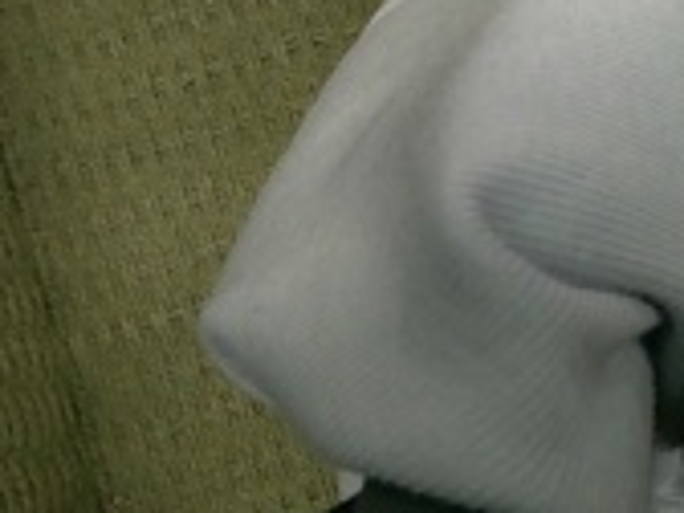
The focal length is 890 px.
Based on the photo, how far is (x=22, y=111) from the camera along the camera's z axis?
0.434 metres

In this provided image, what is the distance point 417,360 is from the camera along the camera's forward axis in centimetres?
7.1

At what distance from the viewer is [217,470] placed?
416 mm

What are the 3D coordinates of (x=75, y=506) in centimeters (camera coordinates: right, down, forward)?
(-10.5, 10.2, 39.7)

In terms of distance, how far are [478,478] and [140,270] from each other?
14.58 inches

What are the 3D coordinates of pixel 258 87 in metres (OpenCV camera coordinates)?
(-0.036, -0.077, 0.416)

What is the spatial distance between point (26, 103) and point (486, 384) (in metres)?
0.402

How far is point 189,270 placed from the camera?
1.379ft

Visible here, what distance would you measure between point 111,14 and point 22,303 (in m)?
0.134

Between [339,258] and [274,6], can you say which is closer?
[339,258]

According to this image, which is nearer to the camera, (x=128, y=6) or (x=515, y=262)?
(x=515, y=262)

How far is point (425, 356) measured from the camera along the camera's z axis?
0.071m

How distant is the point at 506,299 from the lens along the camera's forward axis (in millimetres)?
70

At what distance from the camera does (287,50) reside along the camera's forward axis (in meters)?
0.413

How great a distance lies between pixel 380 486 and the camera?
0.072 metres

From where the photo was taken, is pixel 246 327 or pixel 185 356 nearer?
pixel 246 327

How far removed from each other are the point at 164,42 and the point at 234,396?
0.535ft
